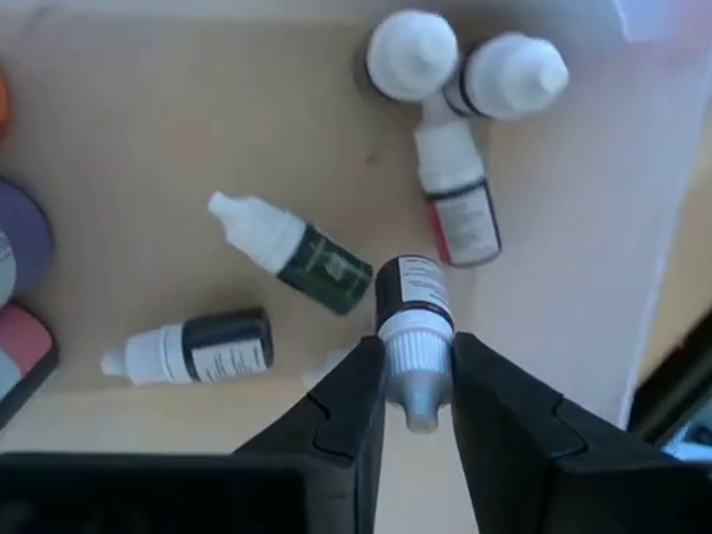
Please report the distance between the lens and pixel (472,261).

5.4 in

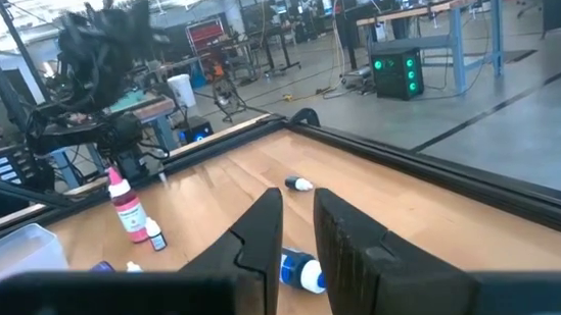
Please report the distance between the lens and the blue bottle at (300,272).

12.3 in

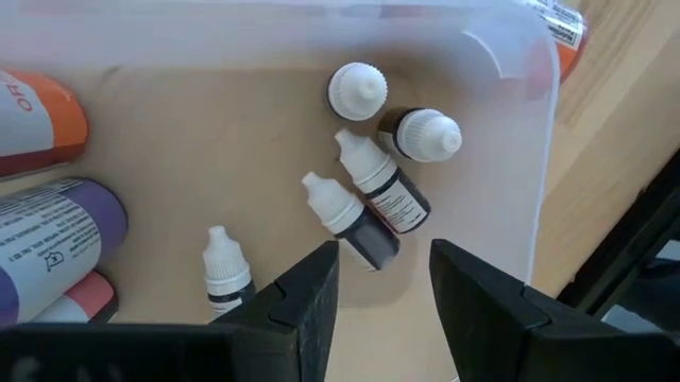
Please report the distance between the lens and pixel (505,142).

6.2 in

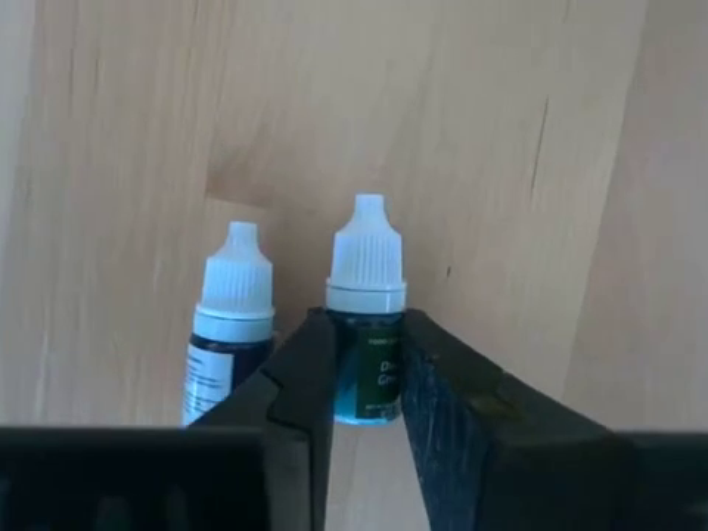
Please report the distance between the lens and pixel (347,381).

3.8 in

